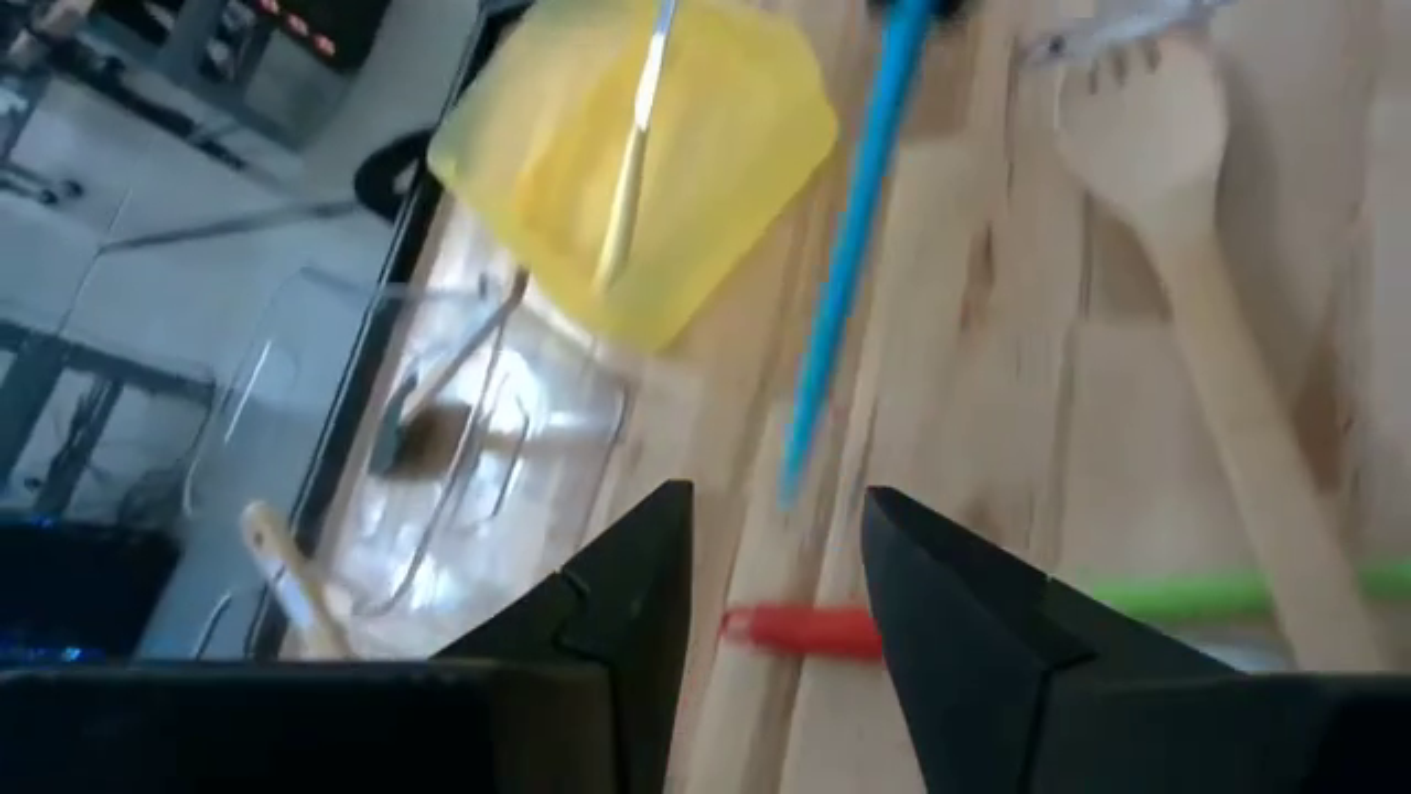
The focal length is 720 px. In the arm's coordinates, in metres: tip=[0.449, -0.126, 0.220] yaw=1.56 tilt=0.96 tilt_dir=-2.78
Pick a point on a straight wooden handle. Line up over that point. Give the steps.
Straight wooden handle: pixel (1326, 618)
Spot straight below the gripper: (996, 692)
Offset right in the image ≈ 0.101 m
Offset up in the image ≈ 0.010 m
Image right, in the arm's axes = (cos(yaw), sin(yaw)) = (cos(1.56), sin(1.56)) = (0.011, 1.000)
Image up, in the arm's axes = (-sin(yaw), cos(yaw)) = (-1.000, 0.011)
Move = offset right × image right + offset up × image up = 0.101 × (0.011, 1.000) + 0.010 × (-1.000, 0.011) = (-0.009, 0.101) m
Target = tip + move = (0.449, -0.126) + (-0.009, 0.101) = (0.440, -0.025) m
Distance to move = √((-0.009)² + 0.101²) = 0.101 m
Already lined up (within 0.02 m)? 0.101 ≥ 0.02, so no
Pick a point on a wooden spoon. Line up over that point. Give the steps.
Wooden spoon: pixel (1143, 122)
Spot straight below the gripper: (996, 692)
Offset right in the image ≈ 0.112 m
Offset up in the image ≈ 0.230 m
Image right, in the arm's axes = (cos(yaw), sin(yaw)) = (cos(1.56), sin(1.56)) = (0.011, 1.000)
Image up, in the arm's axes = (-sin(yaw), cos(yaw)) = (-1.000, 0.011)
Move = offset right × image right + offset up × image up = 0.112 × (0.011, 1.000) + 0.230 × (-1.000, 0.011) = (-0.229, 0.115) m
Target = tip + move = (0.449, -0.126) + (-0.229, 0.115) = (0.220, -0.011) m
Distance to move = √((-0.229)² + 0.115²) = 0.256 m
Already lined up (within 0.02 m)? 0.256 ≥ 0.02, so no
